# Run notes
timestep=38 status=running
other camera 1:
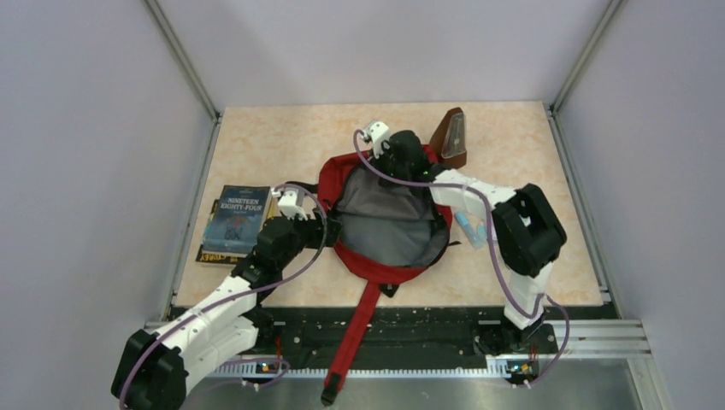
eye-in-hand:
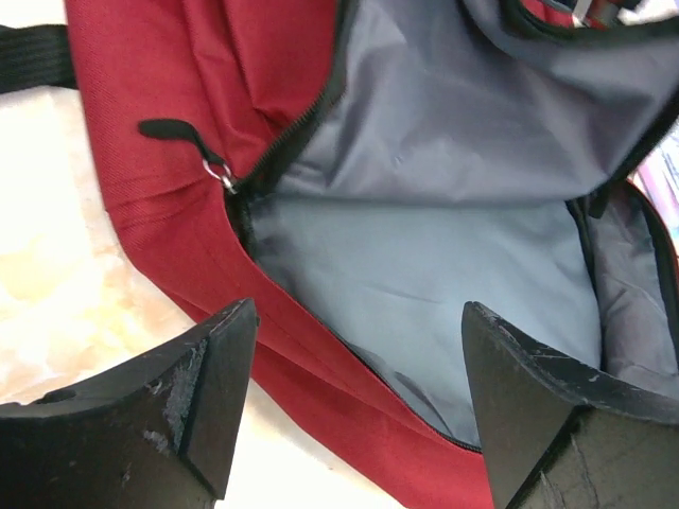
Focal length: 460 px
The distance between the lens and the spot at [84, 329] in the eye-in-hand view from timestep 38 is 8.5 in.
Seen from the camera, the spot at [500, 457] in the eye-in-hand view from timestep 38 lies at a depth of 4.0 in.
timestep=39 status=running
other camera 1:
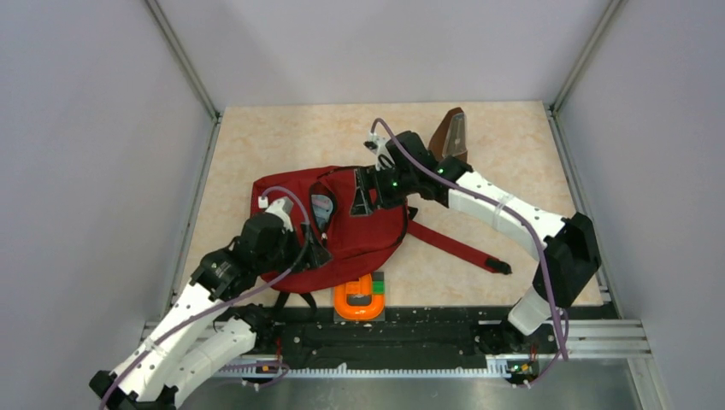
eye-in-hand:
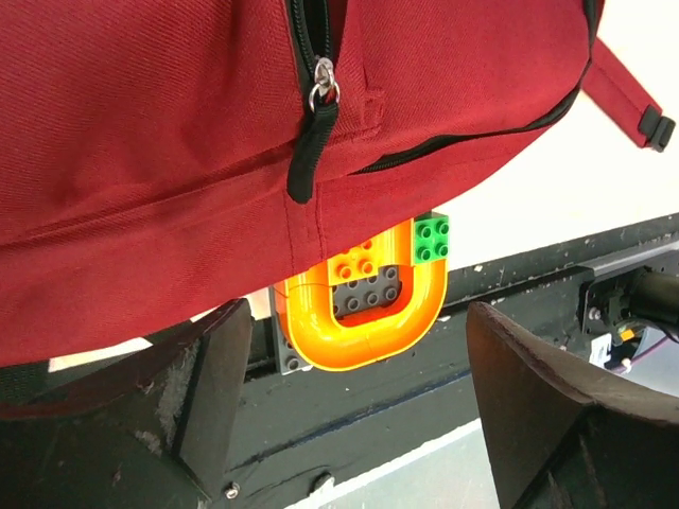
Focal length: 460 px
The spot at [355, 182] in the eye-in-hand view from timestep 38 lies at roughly 9.1 in from the camera.
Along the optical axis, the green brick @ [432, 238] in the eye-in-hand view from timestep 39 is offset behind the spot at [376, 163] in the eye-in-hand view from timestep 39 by 3.7 in.
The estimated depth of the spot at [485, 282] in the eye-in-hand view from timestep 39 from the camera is 16.0 in.
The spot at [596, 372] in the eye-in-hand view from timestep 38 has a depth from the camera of 3.4 in.
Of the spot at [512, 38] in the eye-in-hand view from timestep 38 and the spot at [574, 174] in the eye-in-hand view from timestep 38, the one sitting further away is the spot at [574, 174] in the eye-in-hand view from timestep 38.
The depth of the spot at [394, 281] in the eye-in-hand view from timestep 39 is 13.1 in.
